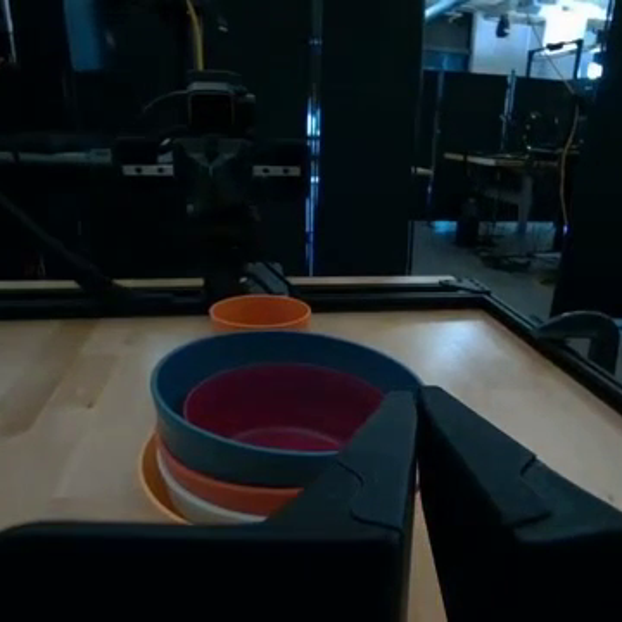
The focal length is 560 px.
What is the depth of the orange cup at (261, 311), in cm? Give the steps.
Real size ≈ 8.6 cm
Edge pixels: (209, 311), (310, 311)
Apparent size = 310 - 209 = 101 px
Depth = focal length × real size / apparent size = 560 × 8.6 / 101 = 47.7 cm
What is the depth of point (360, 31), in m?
2.763
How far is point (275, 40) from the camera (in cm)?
260.6
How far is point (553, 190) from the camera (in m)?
5.162
